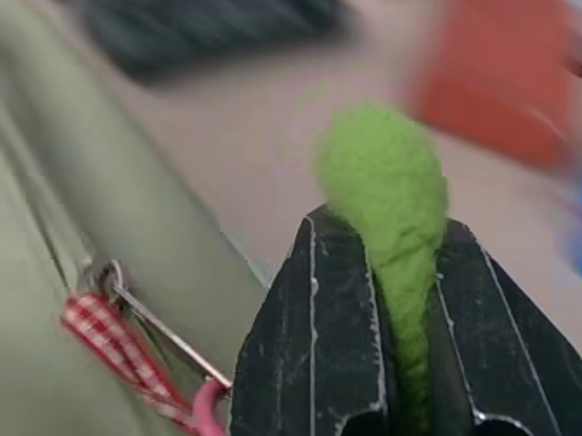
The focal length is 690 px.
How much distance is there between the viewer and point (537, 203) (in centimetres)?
45.5

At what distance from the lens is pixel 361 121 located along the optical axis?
91 millimetres

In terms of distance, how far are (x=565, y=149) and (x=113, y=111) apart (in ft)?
1.002

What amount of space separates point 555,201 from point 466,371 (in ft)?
1.408

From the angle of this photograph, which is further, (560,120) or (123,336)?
(560,120)

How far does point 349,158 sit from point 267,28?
41.7 centimetres

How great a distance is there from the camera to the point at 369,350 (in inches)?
2.57

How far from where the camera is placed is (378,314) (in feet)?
0.229

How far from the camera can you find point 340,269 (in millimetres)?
75

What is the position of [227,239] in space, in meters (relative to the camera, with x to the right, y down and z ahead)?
(-0.030, 0.010, 0.339)

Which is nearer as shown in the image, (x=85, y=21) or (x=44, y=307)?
(x=44, y=307)

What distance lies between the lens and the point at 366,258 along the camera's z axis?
0.254 ft

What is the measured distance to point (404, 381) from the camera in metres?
0.072

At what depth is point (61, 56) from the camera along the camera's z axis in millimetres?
378

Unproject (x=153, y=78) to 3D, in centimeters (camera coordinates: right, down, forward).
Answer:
(-8.8, -8.9, 43.7)

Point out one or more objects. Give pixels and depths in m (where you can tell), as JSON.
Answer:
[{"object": "green plush keychain", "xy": [387, 203], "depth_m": 0.081}, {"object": "red checked cord", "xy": [134, 346]}]

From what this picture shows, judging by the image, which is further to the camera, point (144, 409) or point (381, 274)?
point (144, 409)

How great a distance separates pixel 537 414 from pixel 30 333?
0.224 m
